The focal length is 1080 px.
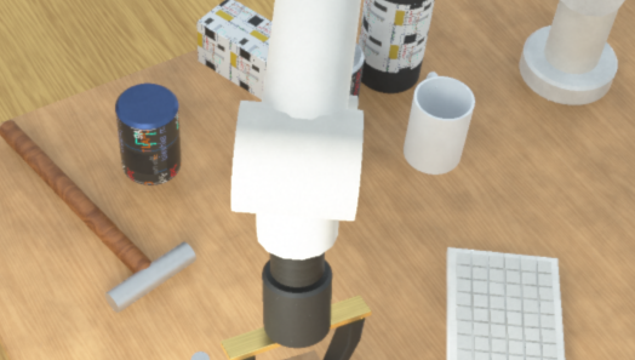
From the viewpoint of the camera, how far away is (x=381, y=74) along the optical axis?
4.699 feet

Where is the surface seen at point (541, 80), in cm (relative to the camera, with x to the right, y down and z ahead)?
(29.6, -13.2, 145.1)

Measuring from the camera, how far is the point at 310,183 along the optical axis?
774 mm

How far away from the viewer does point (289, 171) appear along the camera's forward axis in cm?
77.2

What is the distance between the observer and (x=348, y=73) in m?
0.808

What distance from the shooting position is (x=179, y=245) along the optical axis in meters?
1.245

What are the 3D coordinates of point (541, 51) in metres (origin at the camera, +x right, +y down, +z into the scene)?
(0.301, -0.173, 1.477)

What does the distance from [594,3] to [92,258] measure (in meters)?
0.678

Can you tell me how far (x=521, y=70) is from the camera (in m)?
1.487

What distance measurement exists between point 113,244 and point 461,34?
59.7 cm

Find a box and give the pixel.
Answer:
[235, 44]

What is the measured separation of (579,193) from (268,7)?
133.3cm

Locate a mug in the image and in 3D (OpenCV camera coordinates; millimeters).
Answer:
[434, 135], at (141, -54, 1317)

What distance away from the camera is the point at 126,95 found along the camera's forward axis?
1.273 meters

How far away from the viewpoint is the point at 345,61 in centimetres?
80.5
